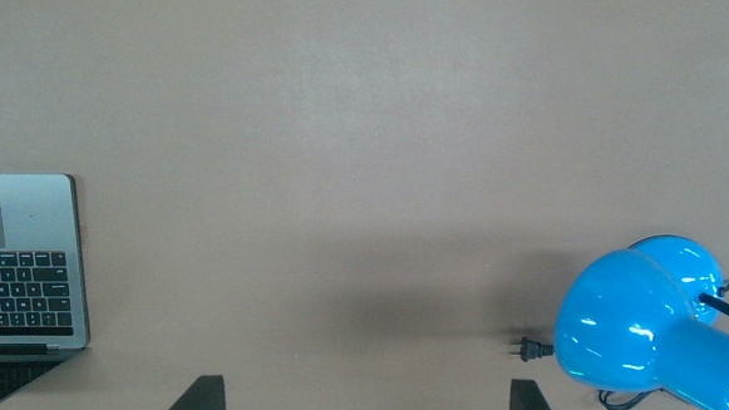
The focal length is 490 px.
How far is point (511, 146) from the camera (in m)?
0.560
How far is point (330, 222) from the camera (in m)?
0.571
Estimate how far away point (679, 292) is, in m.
0.362
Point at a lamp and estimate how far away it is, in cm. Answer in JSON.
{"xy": [634, 331], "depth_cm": 34.5}
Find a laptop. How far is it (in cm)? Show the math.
Location: (43, 296)
Edge pixels: (44, 174), (44, 371)
Apparent span = 371 - 174 = 197 px
Actual span ~ 22.3 cm
Distance from the camera = focal length * actual span / apparent span = 490 * 22.3 / 197 = 55.5 cm
